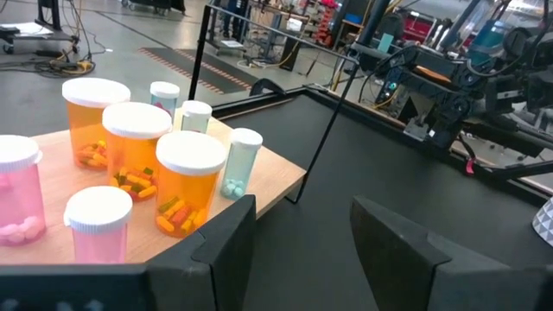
Projected onto the approach axis, the distance from the fingertips to the white cap near <191, 152> comes to 8 cm.
The forward distance from the fingertips along the gripper's axis to the pink bottle near <22, 206> is 4 cm.
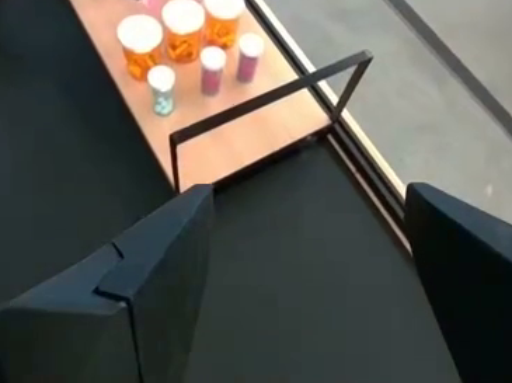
Projected onto the approach axis, the distance from the fingertips to the white cap near <140, 32> comes to 39 cm.
